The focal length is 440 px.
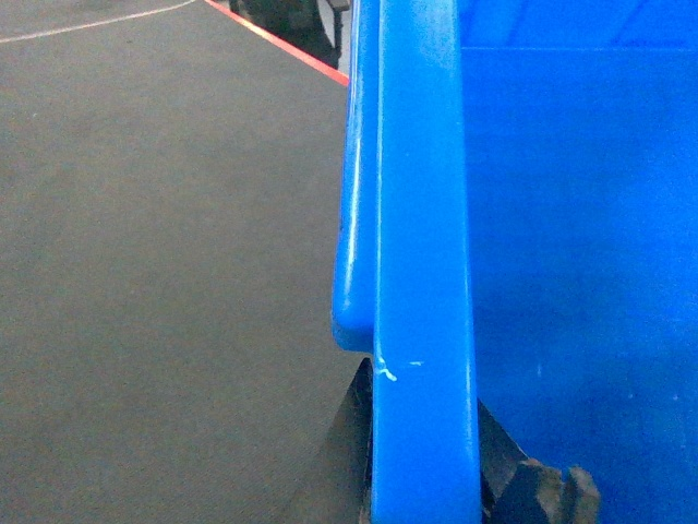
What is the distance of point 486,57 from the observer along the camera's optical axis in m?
0.276

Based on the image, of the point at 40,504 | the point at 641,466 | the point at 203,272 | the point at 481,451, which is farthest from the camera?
the point at 203,272

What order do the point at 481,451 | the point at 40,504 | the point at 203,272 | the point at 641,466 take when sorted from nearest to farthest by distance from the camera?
1. the point at 481,451
2. the point at 641,466
3. the point at 40,504
4. the point at 203,272

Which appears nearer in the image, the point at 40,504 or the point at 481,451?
the point at 481,451

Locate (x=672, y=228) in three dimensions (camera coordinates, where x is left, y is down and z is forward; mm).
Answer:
(-174, -25, 245)

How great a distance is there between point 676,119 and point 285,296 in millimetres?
352

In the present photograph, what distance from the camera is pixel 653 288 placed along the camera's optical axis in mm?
237

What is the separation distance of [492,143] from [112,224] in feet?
1.626

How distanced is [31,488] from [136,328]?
15.3 centimetres

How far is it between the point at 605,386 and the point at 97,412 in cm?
37.5

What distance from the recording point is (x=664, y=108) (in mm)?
264

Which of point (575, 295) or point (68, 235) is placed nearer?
point (575, 295)

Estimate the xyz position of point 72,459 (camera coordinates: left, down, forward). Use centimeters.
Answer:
(22.2, 14.4, 33.9)

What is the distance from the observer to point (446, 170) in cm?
7.4

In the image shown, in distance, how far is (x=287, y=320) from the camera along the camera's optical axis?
1.438ft

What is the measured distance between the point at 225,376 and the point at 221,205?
268 mm

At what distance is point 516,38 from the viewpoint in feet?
0.888

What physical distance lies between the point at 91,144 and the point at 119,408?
1.705ft

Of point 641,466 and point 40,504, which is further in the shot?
point 40,504

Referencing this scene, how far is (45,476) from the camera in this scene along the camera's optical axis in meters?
0.329

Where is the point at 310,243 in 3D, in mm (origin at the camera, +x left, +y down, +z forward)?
(58, -33, 514)

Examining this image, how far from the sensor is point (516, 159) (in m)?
0.257

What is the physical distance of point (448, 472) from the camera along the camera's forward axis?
63 millimetres
